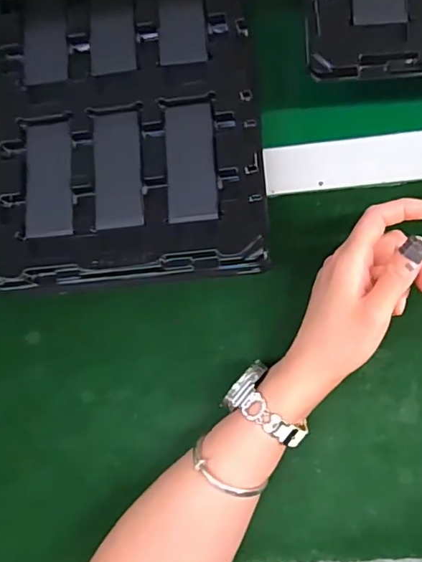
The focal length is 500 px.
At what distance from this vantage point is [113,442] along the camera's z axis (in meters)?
0.417

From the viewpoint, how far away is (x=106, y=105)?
41.6cm

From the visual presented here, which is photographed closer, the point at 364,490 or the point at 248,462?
the point at 248,462

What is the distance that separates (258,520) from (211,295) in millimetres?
182

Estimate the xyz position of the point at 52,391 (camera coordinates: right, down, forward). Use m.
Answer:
(-0.131, 0.094, 0.431)

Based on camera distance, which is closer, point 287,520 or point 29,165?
point 287,520

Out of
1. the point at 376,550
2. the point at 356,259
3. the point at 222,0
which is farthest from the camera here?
the point at 222,0

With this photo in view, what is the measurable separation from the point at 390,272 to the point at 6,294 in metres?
0.313

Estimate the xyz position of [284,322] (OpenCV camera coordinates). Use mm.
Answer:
(62, 35, 409)

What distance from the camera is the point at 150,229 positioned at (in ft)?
1.279

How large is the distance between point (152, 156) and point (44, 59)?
0.128 meters

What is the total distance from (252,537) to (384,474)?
0.373 feet

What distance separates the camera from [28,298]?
0.439 meters

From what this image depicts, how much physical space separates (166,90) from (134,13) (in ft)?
0.248

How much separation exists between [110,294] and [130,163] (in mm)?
107

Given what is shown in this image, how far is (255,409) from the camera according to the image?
34.3 cm

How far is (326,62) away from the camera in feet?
1.154

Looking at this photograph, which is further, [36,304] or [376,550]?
[36,304]

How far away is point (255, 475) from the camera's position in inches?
13.45

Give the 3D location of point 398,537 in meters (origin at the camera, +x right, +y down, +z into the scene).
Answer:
(0.143, 0.195, 0.362)

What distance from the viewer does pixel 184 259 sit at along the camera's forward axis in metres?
0.383

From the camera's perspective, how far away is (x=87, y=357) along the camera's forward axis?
428mm

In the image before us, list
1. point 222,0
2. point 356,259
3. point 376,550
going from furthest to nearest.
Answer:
1. point 222,0
2. point 376,550
3. point 356,259
